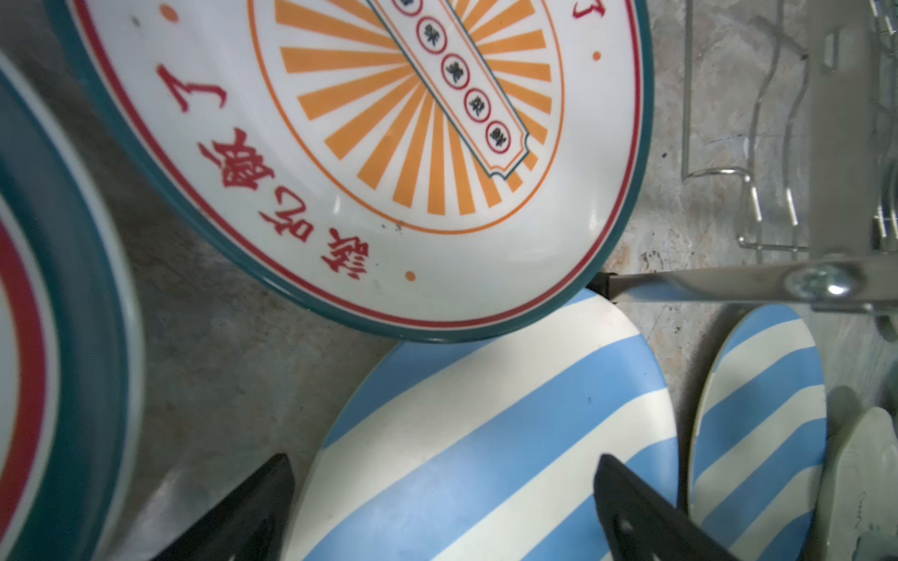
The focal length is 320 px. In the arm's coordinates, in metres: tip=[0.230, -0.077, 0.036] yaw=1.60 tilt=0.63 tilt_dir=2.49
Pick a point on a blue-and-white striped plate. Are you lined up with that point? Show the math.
Blue-and-white striped plate: at (453, 470)
Going straight down, the gripper lands at: (412, 436)
Offset right in the image ≈ 0.018 m
Offset up in the image ≈ -0.017 m
Image right, in the arm's axes = (cos(yaw), sin(yaw)) = (cos(1.60), sin(1.60)) = (-0.029, 1.000)
Image up, in the arm's axes = (-sin(yaw), cos(yaw)) = (-1.000, -0.029)
Move = offset right · image right + offset up · image up = 0.018 · (-0.029, 1.000) + (-0.017) · (-1.000, -0.029) = (0.016, 0.018) m
Target = tip + move = (0.230, -0.077) + (0.016, 0.018) = (0.246, -0.059) m
Distance to move = √(0.016² + 0.018²) = 0.024 m
Lined up (within 0.02 m)? 0.024 ≥ 0.02, so no
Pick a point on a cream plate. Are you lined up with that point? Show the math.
Cream plate: at (400, 153)
Going straight down, the gripper lands at: (412, 436)
Offset right in the image ≈ -0.005 m
Offset up in the image ≈ 0.096 m
Image right, in the arm's axes = (cos(yaw), sin(yaw)) = (cos(1.60), sin(1.60)) = (-0.029, 1.000)
Image up, in the arm's axes = (-sin(yaw), cos(yaw)) = (-1.000, -0.029)
Move = offset right · image right + offset up · image up = -0.005 · (-0.029, 1.000) + 0.096 · (-1.000, -0.029) = (-0.096, -0.008) m
Target = tip + move = (0.230, -0.077) + (-0.096, -0.008) = (0.134, -0.085) m
Distance to move = √((-0.096)² + (-0.008)²) = 0.096 m
Lined up (within 0.02 m)? 0.096 ≥ 0.02, so no
